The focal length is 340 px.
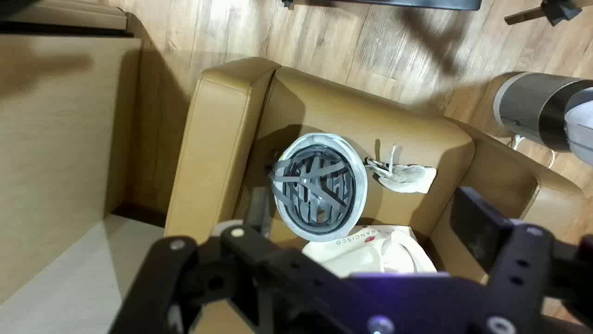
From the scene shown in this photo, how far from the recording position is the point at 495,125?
130.3 cm

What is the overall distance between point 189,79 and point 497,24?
1115mm

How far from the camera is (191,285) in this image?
0.108 meters

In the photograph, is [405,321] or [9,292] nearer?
[405,321]

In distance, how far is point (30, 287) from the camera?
102.6 centimetres

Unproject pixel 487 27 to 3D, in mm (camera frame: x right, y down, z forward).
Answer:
(655, -486, 1180)

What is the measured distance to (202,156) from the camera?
2.089 feet

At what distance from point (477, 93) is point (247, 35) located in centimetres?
87.3

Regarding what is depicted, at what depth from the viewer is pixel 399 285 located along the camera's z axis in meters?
0.094

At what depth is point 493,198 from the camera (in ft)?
2.486

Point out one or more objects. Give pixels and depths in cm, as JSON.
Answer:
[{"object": "wooden panel", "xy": [59, 153], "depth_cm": 99.8}]

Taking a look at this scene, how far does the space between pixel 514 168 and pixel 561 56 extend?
2.560ft

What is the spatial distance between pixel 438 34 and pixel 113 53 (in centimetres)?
110.0

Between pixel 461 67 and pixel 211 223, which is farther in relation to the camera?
pixel 461 67

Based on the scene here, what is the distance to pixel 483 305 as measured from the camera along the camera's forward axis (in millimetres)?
76

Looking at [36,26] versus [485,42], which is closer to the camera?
[36,26]

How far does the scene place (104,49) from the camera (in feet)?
3.453

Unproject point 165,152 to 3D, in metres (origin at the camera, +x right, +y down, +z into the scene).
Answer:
(-0.546, -0.061, 1.388)
